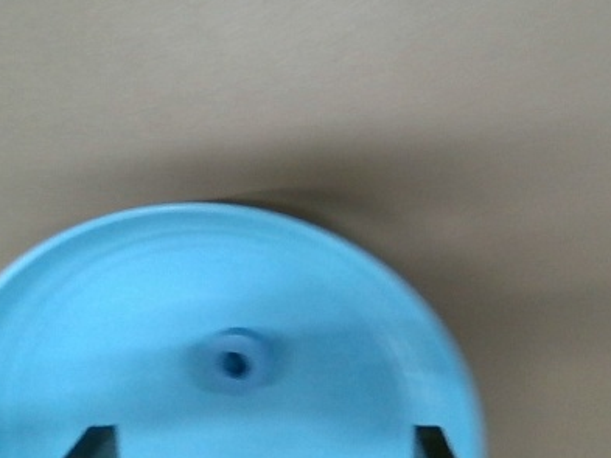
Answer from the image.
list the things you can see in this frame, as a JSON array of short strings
["light blue round object with a small ring-shaped piece on it", "plain beige-brown surface", "two dark gripper tips"]

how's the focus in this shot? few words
Soft and blurry overall.

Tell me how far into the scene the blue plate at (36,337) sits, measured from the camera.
21.9 centimeters

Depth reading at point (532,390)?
23.9 centimeters

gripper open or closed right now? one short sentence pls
It's open, with the two tips well apart.

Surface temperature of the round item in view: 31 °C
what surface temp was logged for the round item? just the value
31 °C

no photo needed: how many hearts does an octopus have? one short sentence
An octopus has three hearts.

